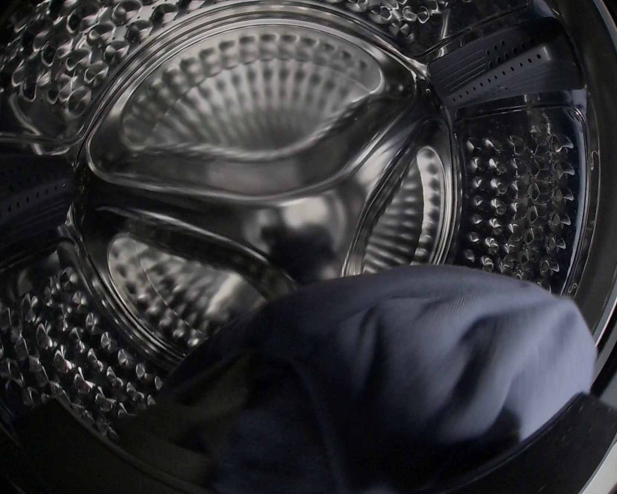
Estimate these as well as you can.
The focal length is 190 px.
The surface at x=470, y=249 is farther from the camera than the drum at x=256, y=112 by 0.092 m.
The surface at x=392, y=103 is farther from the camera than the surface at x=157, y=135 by 0.052 m.
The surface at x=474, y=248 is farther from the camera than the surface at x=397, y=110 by 0.051 m.
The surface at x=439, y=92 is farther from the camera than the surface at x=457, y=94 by 0.020 m.
